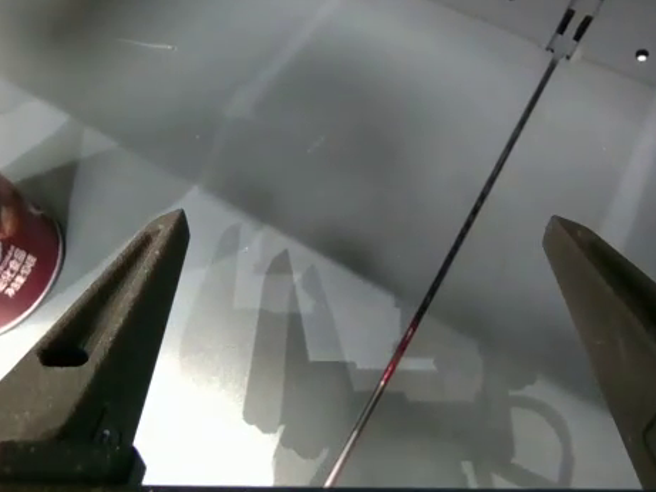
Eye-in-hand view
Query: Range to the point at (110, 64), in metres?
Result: The depth is 0.260 m.
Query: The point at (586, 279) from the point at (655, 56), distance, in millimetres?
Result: Looks like 198 mm.
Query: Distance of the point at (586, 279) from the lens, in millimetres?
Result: It's about 100 mm away.
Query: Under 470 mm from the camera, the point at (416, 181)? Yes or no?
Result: Yes.
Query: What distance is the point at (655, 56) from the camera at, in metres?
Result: Roughly 0.229 m from the viewpoint.
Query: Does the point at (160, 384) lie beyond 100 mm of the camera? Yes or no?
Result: Yes.
